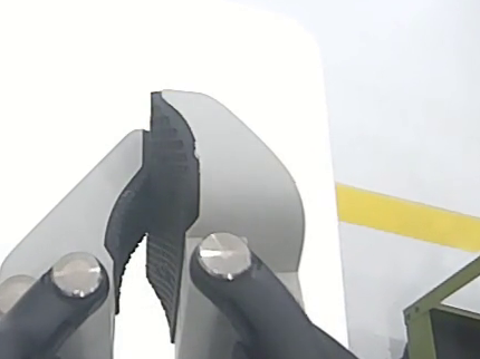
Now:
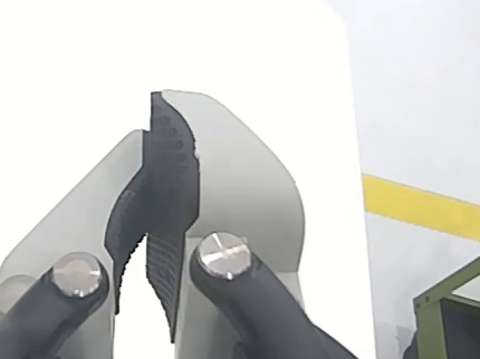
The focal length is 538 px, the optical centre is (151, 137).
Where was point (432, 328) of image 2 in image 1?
[423, 338]
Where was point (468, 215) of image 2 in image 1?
[454, 225]
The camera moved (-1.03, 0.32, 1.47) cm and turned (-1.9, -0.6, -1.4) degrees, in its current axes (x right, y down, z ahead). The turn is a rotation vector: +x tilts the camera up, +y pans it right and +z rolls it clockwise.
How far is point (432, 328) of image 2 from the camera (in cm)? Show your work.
Match in image 1: (423, 338)
Lens distortion: too large to triangulate
Depth ~ 85.8 cm
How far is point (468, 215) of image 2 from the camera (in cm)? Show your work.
Match in image 1: (454, 225)
Lens distortion: too large to triangulate
Depth ~ 117.4 cm
